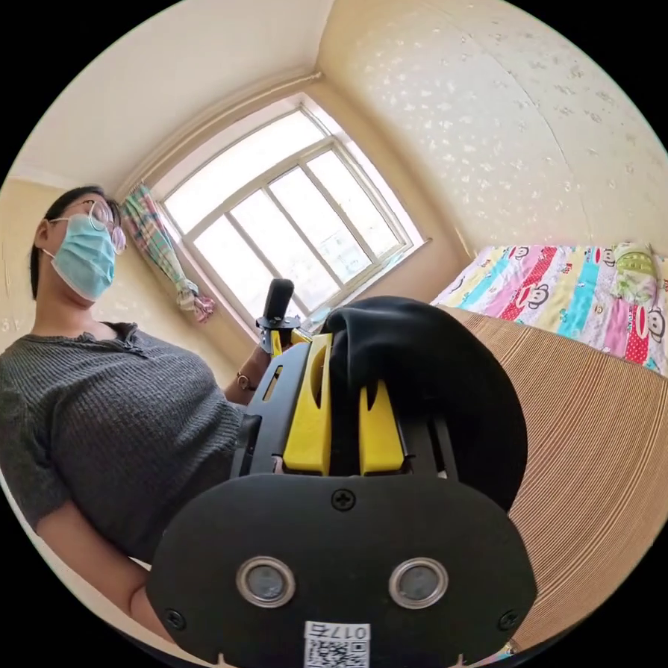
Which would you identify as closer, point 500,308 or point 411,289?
point 500,308

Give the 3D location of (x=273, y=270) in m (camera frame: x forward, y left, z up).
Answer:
(2.523, 0.764, 0.795)

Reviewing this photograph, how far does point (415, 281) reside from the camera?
259.1cm

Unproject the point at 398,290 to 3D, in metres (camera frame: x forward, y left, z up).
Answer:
(2.550, -0.808, 0.547)

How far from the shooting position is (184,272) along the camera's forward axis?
2125mm

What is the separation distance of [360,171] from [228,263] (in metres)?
2.154

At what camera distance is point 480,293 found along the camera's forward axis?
1.600 meters

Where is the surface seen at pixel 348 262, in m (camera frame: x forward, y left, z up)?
(2.705, -0.194, 0.952)

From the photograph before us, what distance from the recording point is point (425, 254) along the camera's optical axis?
8.365ft

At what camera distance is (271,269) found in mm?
2520

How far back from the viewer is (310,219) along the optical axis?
2.501 metres

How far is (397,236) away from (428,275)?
2.396 ft

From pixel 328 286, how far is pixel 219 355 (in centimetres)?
166.6

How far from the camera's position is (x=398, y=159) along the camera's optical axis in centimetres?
220.3

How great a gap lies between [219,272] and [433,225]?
2.934 metres

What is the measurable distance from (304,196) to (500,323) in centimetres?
262.9

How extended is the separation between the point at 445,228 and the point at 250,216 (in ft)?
8.711

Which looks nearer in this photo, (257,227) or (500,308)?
(500,308)

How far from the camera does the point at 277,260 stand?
8.264 ft

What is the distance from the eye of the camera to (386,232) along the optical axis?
9.057ft

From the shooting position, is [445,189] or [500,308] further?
[445,189]
